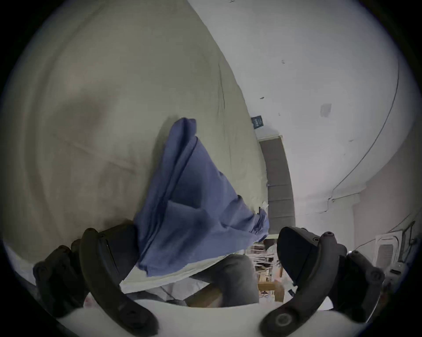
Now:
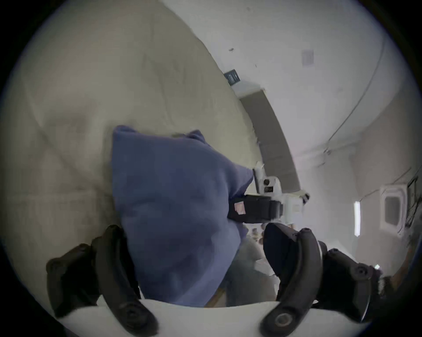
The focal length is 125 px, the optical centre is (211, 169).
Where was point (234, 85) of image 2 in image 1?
[257, 128]
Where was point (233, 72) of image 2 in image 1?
[259, 118]
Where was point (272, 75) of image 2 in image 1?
[291, 125]
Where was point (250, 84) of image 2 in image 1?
[270, 130]
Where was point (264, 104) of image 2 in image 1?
[278, 151]
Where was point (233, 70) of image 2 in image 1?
[259, 116]
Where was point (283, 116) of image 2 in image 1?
[294, 162]
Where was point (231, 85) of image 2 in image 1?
[255, 128]
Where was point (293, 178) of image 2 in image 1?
[291, 220]
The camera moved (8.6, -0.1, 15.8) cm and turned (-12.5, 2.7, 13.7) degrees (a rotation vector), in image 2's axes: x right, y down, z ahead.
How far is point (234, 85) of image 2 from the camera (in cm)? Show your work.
Same point in image 1: (257, 128)
Lens distortion: too large to triangulate
Depth by eye ≈ 115.0 cm
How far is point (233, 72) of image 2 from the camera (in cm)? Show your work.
Same point in image 1: (259, 118)
Lens distortion: too large to triangulate
Depth by eye ≈ 98.7 cm
